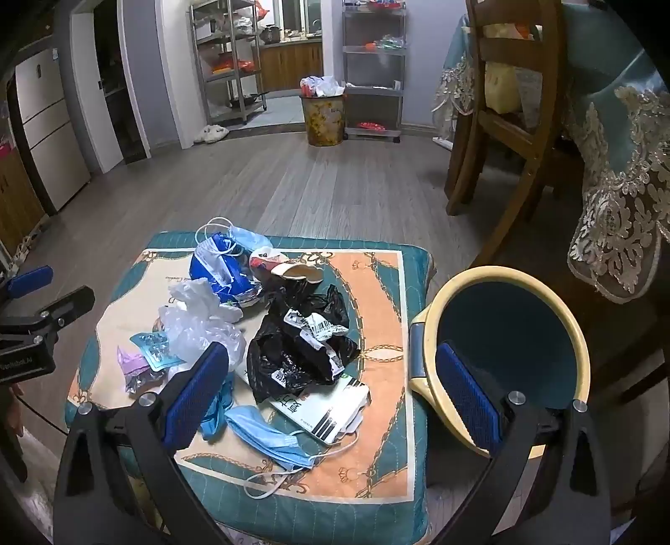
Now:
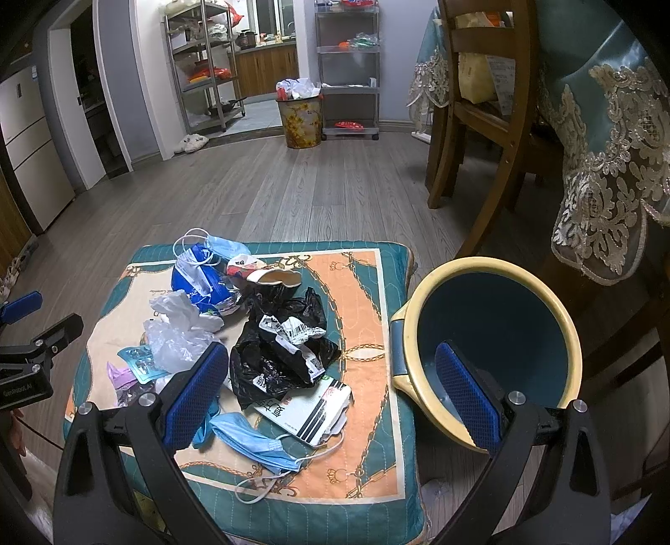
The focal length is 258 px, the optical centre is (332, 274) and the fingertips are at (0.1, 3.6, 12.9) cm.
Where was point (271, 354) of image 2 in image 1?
[293, 349]
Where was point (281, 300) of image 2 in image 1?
[303, 295]
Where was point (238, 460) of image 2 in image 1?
[248, 454]
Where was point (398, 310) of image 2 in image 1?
[419, 313]
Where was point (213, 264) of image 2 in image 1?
[234, 255]
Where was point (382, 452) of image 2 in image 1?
[394, 453]
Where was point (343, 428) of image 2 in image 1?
[358, 427]
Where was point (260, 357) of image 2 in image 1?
[281, 351]
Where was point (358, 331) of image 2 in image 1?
[378, 331]
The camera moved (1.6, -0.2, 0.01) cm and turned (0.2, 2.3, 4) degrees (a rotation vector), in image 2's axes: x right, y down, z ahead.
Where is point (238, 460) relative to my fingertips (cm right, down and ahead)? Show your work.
In image 1: (248, 454)
Lens distortion: too large to triangulate
Depth ≈ 19.9 cm
Right of the camera ≈ -9.6 cm
Down from the camera ≈ 19.0 cm
From the fingertips = (right, down, depth) - fingertips = (-9.6, 19.0, 19.9) - (0.1, 3.6, 12.9) = (-9.7, 15.4, 7.0) cm
Is that point where the fingertips would close? no
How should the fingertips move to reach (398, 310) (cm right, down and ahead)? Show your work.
In image 1: (419, 313)
Lens distortion: too large to triangulate
Depth ≈ 31.0 cm
Right of the camera ≈ 8.2 cm
Down from the camera ≈ 4.4 cm
From the fingertips = (right, down, depth) - fingertips = (8.2, 4.4, 31.0) - (0.1, 3.6, 12.9) = (8.1, 0.8, 18.1) cm
Is that point where the fingertips would close? no
